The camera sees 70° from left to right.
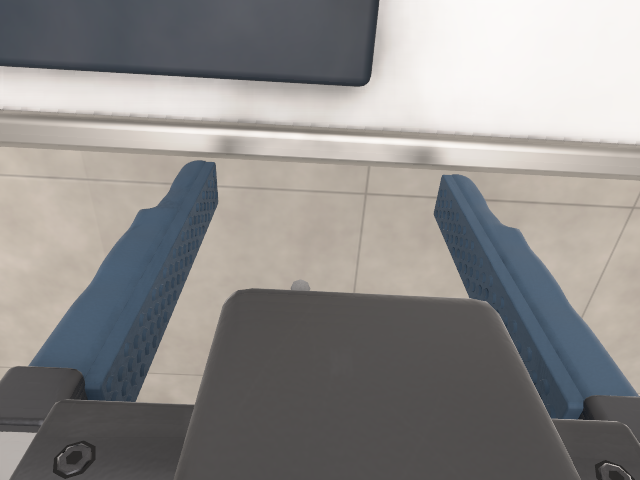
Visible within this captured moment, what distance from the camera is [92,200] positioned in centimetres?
100.7

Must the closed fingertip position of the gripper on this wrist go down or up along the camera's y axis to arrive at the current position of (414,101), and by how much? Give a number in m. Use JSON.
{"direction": "up", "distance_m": 0.036}

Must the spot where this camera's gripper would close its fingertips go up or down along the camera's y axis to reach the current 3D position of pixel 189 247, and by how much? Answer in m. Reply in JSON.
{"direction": "down", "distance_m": 0.021}

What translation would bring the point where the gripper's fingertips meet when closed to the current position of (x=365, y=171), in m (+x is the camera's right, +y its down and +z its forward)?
(0.094, -0.127, 0.800)

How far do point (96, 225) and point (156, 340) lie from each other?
3.451 ft

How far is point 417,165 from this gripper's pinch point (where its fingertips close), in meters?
0.044

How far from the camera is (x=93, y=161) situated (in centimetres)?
95.8

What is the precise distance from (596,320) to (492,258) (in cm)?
127.9

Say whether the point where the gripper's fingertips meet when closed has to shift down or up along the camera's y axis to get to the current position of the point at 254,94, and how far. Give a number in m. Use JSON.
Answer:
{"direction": "up", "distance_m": 0.038}

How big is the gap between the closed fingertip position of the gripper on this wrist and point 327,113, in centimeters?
3.5

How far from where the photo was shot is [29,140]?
183 millimetres

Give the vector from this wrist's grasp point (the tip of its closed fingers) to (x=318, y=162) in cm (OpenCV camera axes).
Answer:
(-0.4, -1.3, 2.1)

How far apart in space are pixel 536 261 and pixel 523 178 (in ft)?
3.112

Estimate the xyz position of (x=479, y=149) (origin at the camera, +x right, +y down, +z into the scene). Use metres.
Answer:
(0.065, -0.037, 0.184)

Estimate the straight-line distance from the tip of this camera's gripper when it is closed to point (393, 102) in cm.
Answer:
4.5

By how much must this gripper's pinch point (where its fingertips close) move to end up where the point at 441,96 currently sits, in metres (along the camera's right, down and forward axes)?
(0.045, -0.037, 0.010)

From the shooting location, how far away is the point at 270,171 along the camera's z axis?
3.178 feet

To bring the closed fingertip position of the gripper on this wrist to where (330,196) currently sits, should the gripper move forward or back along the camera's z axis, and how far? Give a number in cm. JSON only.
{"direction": "forward", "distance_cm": 83.1}

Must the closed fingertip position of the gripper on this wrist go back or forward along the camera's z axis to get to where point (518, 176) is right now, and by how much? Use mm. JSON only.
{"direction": "forward", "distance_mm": 805}

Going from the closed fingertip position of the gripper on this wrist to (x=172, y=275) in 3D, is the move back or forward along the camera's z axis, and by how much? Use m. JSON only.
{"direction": "back", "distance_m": 0.051}
